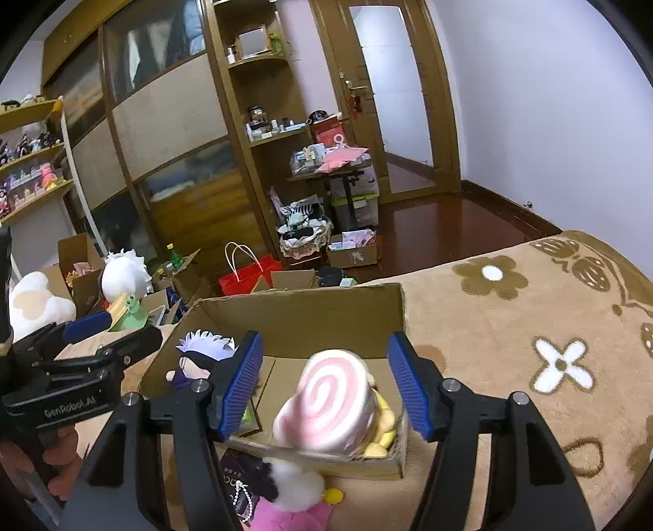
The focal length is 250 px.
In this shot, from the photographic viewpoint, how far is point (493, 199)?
4.935 feet

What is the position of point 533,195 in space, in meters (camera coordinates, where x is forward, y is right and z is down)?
(1.086, 1.256, -0.459)

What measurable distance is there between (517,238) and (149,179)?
85.75 inches

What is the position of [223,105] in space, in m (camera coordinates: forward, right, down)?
(0.918, -0.477, -0.770)

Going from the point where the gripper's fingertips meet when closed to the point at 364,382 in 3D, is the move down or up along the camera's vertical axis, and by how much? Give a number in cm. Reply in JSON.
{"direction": "down", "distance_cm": 3.5}

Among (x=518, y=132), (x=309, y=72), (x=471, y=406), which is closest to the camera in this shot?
(x=471, y=406)

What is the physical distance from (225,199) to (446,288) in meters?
1.25

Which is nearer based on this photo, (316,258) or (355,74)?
(316,258)

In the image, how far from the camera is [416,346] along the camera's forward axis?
275 mm

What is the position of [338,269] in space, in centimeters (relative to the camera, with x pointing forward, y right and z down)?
(111.0, 5.6, -0.7)

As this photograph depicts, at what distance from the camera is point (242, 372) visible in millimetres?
88

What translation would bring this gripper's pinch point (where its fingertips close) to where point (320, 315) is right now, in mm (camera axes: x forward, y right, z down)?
(116, -6, 6)

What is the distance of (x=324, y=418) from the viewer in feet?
0.45

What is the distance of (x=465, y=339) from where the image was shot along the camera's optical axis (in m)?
0.26

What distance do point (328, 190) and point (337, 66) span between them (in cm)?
94.1

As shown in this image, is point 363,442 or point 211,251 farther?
point 211,251

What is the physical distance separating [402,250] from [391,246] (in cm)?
7.8

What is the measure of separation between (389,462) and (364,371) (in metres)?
0.07

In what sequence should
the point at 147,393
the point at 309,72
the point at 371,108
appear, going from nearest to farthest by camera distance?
the point at 147,393
the point at 309,72
the point at 371,108

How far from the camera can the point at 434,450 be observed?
16.9cm

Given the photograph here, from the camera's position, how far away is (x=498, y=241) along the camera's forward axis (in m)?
1.20

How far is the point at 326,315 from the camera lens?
244mm

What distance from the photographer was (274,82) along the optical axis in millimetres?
1086

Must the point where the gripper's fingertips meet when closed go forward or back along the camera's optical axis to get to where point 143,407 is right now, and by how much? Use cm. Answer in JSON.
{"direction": "back", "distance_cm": 7.0}

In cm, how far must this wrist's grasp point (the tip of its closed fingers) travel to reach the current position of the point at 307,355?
18.0

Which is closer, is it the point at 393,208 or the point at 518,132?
the point at 518,132

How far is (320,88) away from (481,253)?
1456 millimetres
